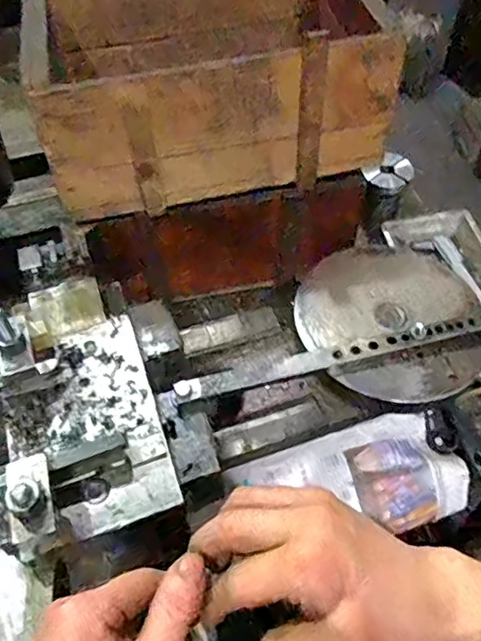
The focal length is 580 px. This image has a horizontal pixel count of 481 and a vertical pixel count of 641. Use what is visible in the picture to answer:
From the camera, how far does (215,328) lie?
598 mm

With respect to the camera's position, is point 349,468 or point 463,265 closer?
point 349,468

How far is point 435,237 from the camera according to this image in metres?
0.807

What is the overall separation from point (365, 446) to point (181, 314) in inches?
11.48

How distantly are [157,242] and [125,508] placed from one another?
13.98 inches

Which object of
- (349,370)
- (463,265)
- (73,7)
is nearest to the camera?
(349,370)

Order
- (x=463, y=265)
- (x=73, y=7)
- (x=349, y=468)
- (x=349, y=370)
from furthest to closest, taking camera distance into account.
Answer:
(x=463, y=265)
(x=73, y=7)
(x=349, y=468)
(x=349, y=370)

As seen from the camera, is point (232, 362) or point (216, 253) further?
point (216, 253)

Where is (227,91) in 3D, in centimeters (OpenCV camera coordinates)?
(-1.2, -21.6, 53.8)

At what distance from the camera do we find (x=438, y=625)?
0.277m

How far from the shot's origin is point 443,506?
60.5 cm

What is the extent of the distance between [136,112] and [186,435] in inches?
11.82

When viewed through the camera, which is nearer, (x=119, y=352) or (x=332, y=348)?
(x=119, y=352)

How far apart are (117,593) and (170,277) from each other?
486 millimetres

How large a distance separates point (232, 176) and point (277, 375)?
22.9 cm

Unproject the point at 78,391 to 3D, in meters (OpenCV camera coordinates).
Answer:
(-0.130, 0.057, 0.468)

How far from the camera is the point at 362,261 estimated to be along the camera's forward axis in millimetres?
617

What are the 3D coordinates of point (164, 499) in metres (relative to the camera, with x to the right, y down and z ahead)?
(-0.053, 0.125, 0.410)

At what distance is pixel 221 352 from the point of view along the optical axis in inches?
23.61

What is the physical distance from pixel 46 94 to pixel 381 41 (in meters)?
0.312

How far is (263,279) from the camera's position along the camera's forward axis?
0.753 metres

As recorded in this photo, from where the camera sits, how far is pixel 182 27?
69.4cm

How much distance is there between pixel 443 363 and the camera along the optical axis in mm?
543
